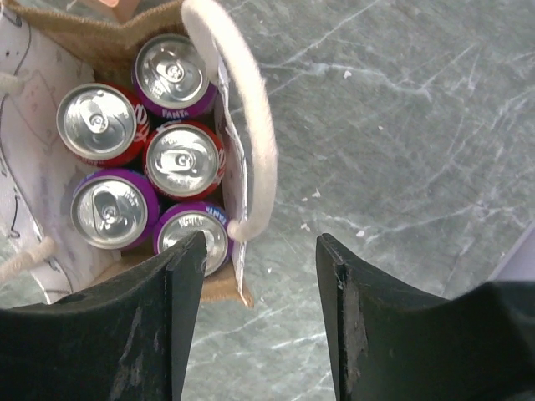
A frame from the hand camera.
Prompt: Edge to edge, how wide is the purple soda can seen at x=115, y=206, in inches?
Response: Somewhere near 2.4 inches.

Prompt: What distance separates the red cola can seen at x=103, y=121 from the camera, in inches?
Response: About 9.3 inches.

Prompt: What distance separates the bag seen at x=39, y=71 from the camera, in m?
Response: Roughly 0.233 metres.

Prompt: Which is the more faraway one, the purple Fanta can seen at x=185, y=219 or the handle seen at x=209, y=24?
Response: The purple Fanta can is further.

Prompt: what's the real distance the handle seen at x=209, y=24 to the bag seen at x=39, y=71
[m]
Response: That's roughly 0.182 metres.

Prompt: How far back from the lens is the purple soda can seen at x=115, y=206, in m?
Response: Estimated at 0.244 metres.

